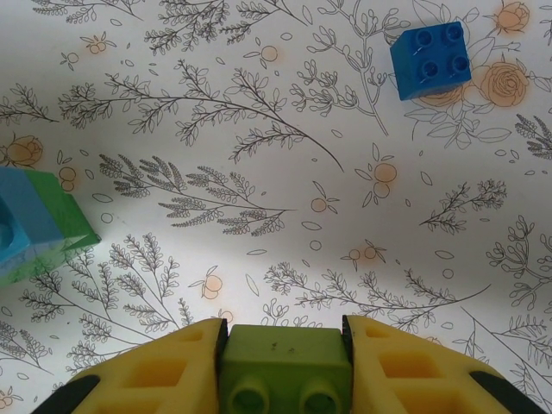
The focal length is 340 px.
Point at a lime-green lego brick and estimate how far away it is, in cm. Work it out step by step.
Position in the image: (279, 370)
Endpoints: (221, 369), (351, 369)
Size in the image = 351 - 221 = 130 px
Real size: about 3.0 cm
Depth = focal length * real size / size in the image = 340 * 3.0 / 130 = 7.8 cm
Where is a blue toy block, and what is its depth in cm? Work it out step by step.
Position in the image: (429, 58)
Endpoints: (424, 27), (437, 93)
Size in the image = sqrt((437 - 424)^2 + (93 - 27)^2) = 67 px
Real size: about 3.4 cm
Depth = focal length * real size / size in the image = 340 * 3.4 / 67 = 17.3 cm
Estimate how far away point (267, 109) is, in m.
0.189
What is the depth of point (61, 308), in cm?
18.5
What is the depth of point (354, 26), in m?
0.191
